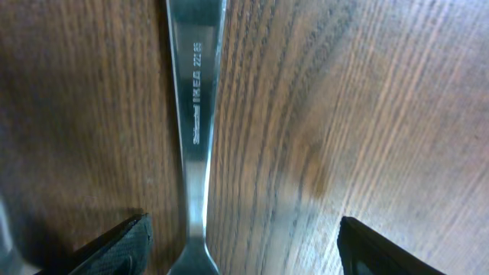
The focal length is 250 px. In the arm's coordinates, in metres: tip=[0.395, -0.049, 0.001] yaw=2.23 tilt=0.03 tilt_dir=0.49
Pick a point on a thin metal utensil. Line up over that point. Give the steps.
Thin metal utensil: pixel (195, 15)
Where the gripper would land: (242, 211)
Gap right in the picture ~ -0.013 m
Gap up in the picture ~ 0.072 m
Picture right, in the arm's axes = (cos(yaw), sin(yaw)) = (cos(2.23), sin(2.23)) = (-0.612, 0.790)
Picture up, in the arm's axes = (-sin(yaw), cos(yaw)) = (-0.790, -0.612)
Move = gap right * picture right + gap up * picture up = -0.013 * (-0.612, 0.790) + 0.072 * (-0.790, -0.612) = (-0.049, -0.054) m
Target = tip + move = (0.395, -0.049) + (-0.049, -0.054) = (0.346, -0.103) m
Distance to move = sqrt((-0.049)**2 + (-0.054)**2) = 0.073 m
Already lined up (within 0.02 m)? 0.073 >= 0.02, so no
